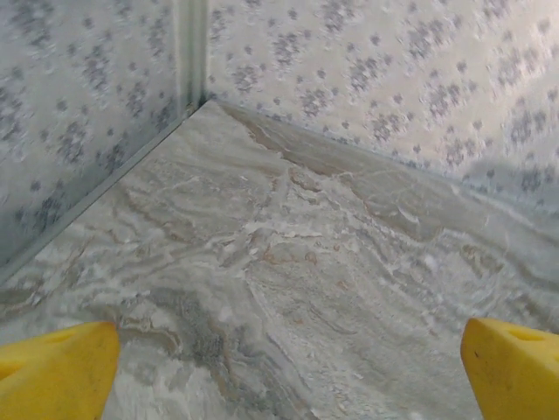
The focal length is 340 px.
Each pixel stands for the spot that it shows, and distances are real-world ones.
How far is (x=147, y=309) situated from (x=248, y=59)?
395mm

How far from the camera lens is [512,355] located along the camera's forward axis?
74 mm

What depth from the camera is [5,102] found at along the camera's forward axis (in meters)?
0.29

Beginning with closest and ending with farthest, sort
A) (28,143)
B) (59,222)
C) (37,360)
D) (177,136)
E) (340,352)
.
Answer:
1. (37,360)
2. (340,352)
3. (28,143)
4. (59,222)
5. (177,136)

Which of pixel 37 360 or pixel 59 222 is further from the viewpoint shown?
pixel 59 222

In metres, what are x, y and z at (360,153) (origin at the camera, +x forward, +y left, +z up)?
(0.519, -0.116, 0.086)

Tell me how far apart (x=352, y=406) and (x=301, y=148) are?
338mm

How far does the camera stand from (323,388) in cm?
27.5

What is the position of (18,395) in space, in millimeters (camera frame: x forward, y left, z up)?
(61, 48, -33)

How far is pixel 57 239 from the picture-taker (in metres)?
0.33

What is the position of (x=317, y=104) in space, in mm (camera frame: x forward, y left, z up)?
(533, -53, 165)

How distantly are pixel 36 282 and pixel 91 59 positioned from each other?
233 mm

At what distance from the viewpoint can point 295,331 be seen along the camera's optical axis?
1.001ft

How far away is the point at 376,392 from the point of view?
0.920ft

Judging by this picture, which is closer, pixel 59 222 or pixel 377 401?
pixel 377 401

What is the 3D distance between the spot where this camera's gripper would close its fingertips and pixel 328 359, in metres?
0.22

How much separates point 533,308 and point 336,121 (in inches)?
13.97

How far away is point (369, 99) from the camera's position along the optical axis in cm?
50.2

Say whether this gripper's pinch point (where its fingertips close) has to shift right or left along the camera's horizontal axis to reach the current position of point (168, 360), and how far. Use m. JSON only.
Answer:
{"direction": "left", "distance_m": 0.093}

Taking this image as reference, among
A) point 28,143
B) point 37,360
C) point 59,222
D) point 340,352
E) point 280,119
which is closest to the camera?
point 37,360

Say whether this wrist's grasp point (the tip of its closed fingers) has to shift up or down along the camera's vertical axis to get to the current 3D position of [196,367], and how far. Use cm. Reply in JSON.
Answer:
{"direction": "down", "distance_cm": 8.9}

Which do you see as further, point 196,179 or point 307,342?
point 196,179

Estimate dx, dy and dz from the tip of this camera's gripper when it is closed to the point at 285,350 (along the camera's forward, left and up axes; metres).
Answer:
(0.199, 0.000, -0.084)

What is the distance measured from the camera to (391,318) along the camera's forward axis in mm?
331

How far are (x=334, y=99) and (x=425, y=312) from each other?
0.33m

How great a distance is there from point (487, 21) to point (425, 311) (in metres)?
0.34

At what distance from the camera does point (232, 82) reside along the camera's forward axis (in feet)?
1.83
